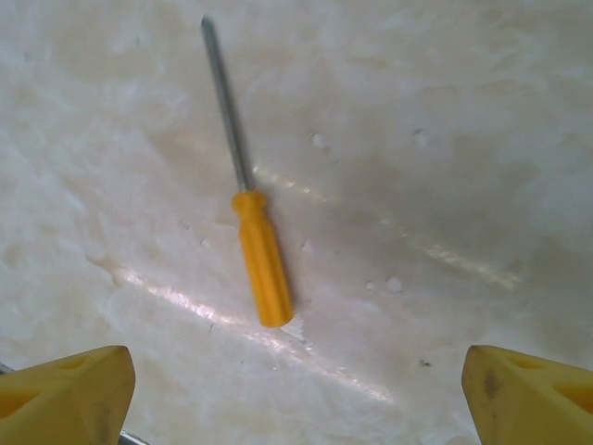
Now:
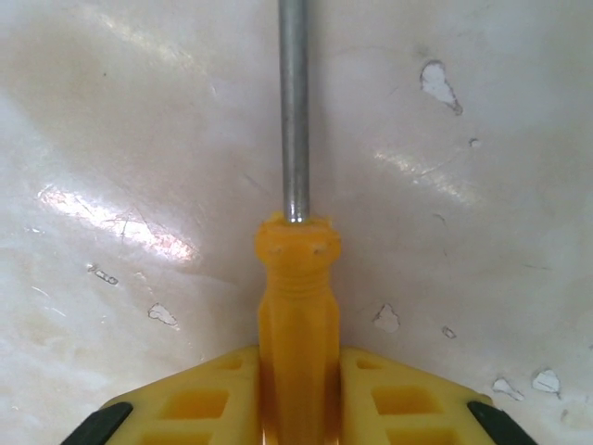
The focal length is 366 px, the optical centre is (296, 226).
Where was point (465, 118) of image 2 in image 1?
[331, 153]
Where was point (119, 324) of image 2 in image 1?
[187, 248]
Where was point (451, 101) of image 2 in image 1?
[324, 147]
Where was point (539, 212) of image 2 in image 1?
[370, 193]
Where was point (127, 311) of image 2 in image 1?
[191, 242]
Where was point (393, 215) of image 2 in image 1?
[305, 195]
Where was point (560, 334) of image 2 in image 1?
[394, 255]
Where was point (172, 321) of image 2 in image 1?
[210, 247]
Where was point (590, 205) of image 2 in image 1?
[393, 189]
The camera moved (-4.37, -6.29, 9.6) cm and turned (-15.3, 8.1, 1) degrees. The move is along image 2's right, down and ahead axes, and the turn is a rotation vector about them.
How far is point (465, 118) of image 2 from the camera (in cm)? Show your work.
In image 1: (331, 153)
Lens distortion: small
Without the rotation = (331, 153) rotated by (15.3, -8.1, -1) degrees = (277, 43)
Parallax in x = 277 - 465 = -188 px
Pixels from centre = 277 - 296 = -19 px
Depth = (focal length * move right - pixels from centre * move ahead) / parallax = (366 * (-4.37) - (-19) * 9.6) / (-188) = (-1599.42 - (-182.4)) / (-188) = -1417.02 / (-188) = 7.5 cm
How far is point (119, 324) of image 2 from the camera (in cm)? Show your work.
In image 1: (187, 248)
Lens distortion: small
Without the rotation = (187, 248) rotated by (15.3, -8.1, -1) degrees = (124, 150)
Parallax in y = 150 - 324 = -174 px
Pixels from centre = 150 - 226 = -76 px
Depth = (focal length * move down - pixels from centre * move ahead) / parallax = (366 * (-6.29) - (-76) * 9.6) / (-174) = (-2302.14 - (-729.6)) / (-174) = -1572.54 / (-174) = 9.0 cm
